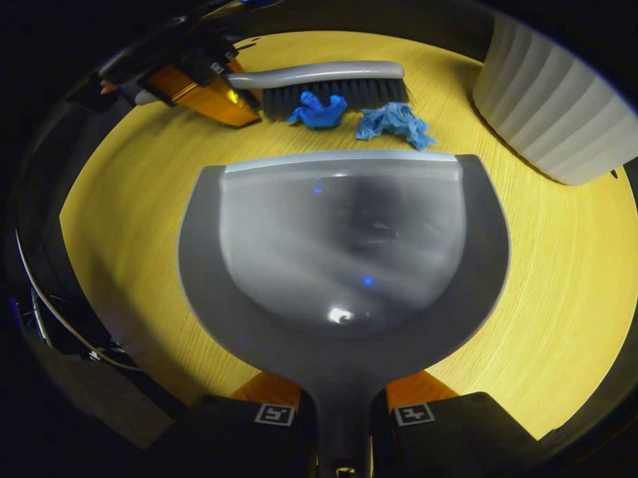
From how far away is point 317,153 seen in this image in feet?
0.53

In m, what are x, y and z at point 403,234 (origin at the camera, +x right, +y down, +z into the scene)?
(0.058, -0.004, 0.149)

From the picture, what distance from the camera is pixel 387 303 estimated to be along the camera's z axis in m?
0.14

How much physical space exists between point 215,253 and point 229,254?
11mm

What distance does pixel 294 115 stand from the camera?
0.18 m

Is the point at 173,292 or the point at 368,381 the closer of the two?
the point at 368,381

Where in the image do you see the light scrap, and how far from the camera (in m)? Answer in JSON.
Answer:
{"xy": [397, 123], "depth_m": 0.162}

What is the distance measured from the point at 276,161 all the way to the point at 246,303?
12.1cm

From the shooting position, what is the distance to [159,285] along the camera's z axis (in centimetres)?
17.3

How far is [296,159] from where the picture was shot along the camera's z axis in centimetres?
16.4

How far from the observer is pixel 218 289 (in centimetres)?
13.8

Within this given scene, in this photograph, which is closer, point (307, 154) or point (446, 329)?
point (446, 329)

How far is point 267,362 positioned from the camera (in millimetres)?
101

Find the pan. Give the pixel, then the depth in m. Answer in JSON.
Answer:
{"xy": [342, 238], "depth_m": 0.155}

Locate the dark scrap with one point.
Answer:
(317, 110)

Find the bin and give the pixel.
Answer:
[558, 110]

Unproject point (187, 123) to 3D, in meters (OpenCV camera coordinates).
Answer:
(-0.179, -0.177, 0.227)

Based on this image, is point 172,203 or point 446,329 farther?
point 172,203

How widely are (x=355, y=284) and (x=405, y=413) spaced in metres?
0.10

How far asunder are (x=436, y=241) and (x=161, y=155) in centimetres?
32.0

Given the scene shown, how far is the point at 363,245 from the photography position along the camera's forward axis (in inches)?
5.96
